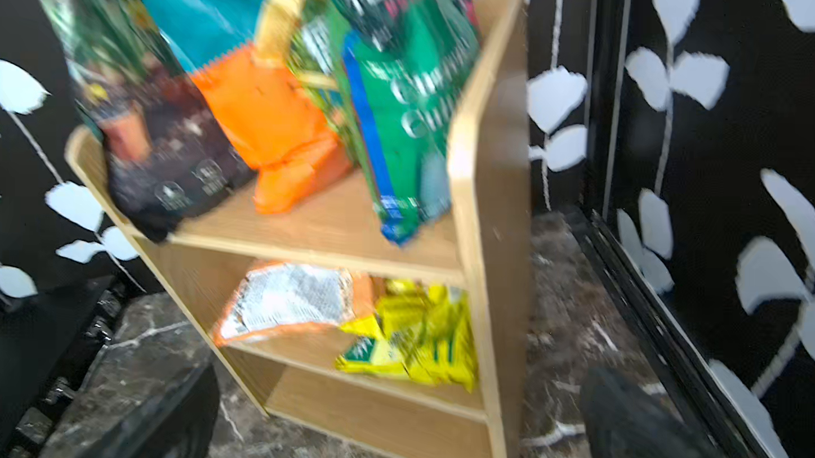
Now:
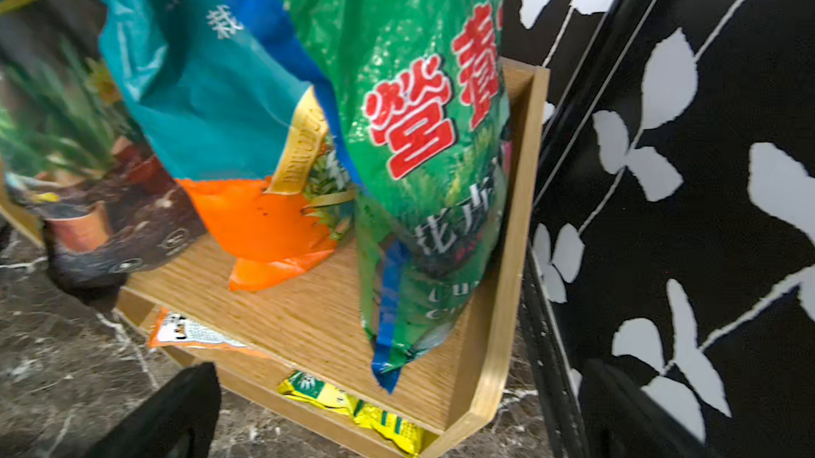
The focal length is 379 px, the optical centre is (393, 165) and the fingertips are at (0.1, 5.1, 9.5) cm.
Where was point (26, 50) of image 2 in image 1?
out of view
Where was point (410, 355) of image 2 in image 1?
[419, 216]
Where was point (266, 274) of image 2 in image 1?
[284, 188]
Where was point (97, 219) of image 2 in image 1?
[137, 124]
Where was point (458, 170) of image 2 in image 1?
out of view
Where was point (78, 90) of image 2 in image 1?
[117, 9]
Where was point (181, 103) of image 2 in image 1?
out of view
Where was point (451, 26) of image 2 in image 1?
out of view
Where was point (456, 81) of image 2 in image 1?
out of view
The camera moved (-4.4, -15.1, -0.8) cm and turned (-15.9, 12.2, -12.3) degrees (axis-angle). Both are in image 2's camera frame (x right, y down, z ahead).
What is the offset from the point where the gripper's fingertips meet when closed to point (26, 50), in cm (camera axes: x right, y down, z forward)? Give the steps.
In image 1: out of view, so can't triangulate
Estimated depth ≈ 14.3 cm
Right of the camera ≈ -13.9 cm
Down from the camera ≈ -4.1 cm
From the fingertips = (right, down, depth) - fingertips = (-13.9, -4.1, 14.3) - (0.1, 5.1, 9.5) = (-14.0, -9.2, 4.8) cm
Between the fingers? no
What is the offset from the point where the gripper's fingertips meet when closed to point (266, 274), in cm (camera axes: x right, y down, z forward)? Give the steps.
In image 1: (284, 188)
Lens distortion: small
With the camera's turn undone = (284, 188) rotated by (15.9, -12.2, 12.3) degrees = (194, 42)
Disparity in y = 42 - 274 = -232 px
Pixels from centre = 42 - 165 = -123 px
Depth = (focal length × move down - pixels from centre × move ahead) / disparity = (379 × (-15.1) - (-123) × (-0.8)) / (-232) = (-5722.9 - 98.4) / (-232) = -5821.3 / (-232) = 25.1 cm
Right of the camera ≈ -8.4 cm
Down from the camera ≈ 6.8 cm
From the fingertips = (right, down, depth) - fingertips = (-8.4, 6.8, 25.1) - (0.1, 5.1, 9.5) = (-8.5, 1.7, 15.6) cm
Between the fingers? no
